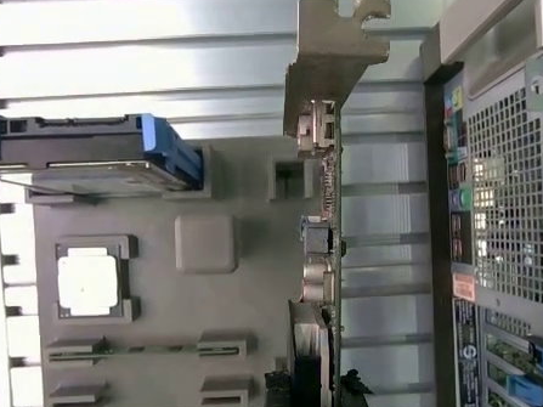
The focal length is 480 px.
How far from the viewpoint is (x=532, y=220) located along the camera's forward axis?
238mm

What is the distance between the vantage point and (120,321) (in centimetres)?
35.2

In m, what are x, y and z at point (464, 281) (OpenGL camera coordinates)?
(0.136, -0.055, -0.327)

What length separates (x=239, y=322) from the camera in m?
0.364

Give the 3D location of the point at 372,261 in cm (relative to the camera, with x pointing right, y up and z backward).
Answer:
(7.9, -4.6, -37.0)

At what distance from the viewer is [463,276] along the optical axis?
0.329m

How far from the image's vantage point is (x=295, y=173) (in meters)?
0.343

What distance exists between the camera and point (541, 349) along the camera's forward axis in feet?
0.735

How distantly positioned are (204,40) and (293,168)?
0.422 ft

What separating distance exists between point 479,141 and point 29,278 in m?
0.342

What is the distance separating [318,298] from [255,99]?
25.6 centimetres

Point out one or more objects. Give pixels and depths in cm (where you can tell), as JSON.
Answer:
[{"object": "gpu", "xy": [321, 250], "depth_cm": 14.6}, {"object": "silvery end bracket", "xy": [333, 61]}]

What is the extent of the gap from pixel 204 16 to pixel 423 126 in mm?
190

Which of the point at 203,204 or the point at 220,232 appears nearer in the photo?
the point at 220,232

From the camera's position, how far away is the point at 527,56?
0.234 m

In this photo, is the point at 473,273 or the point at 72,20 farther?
the point at 72,20

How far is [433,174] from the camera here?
1.163 ft

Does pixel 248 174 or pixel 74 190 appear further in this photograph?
pixel 248 174
